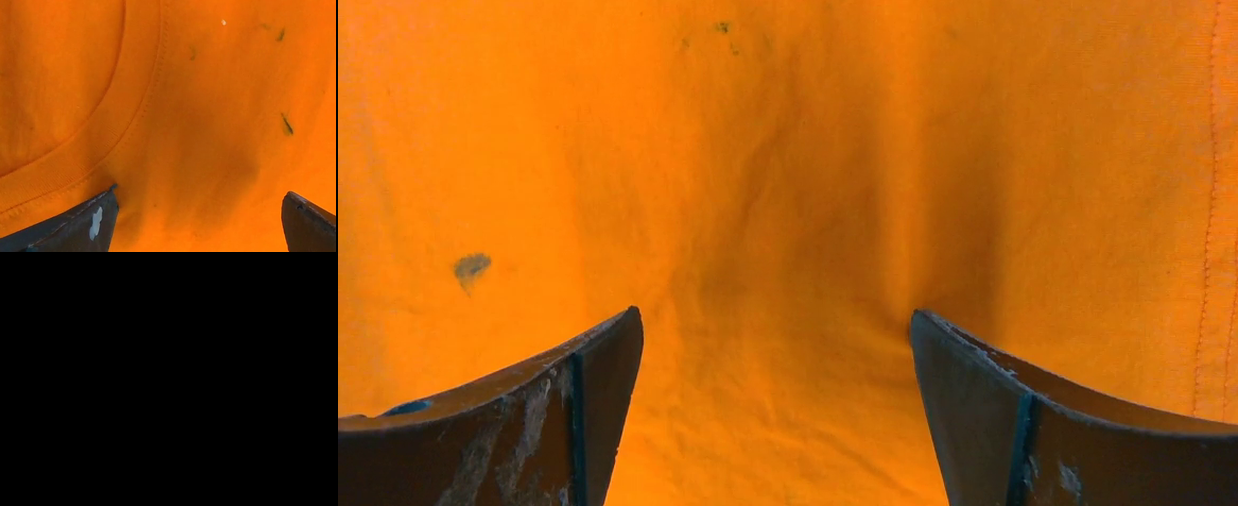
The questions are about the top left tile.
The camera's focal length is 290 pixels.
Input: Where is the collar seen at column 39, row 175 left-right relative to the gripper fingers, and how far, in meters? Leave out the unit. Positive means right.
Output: -0.073
